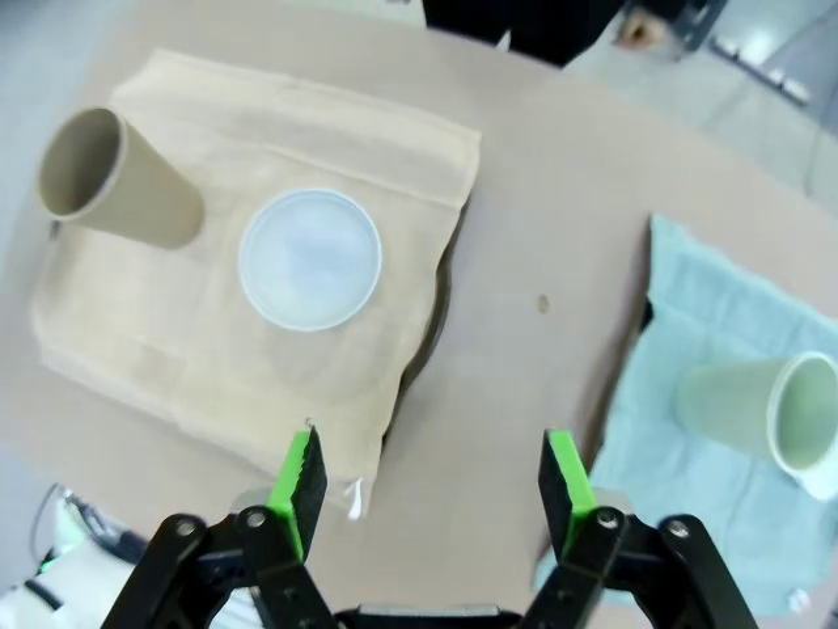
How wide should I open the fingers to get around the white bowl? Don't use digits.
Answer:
twelve centimetres
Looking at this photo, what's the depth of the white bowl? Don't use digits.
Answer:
forty centimetres
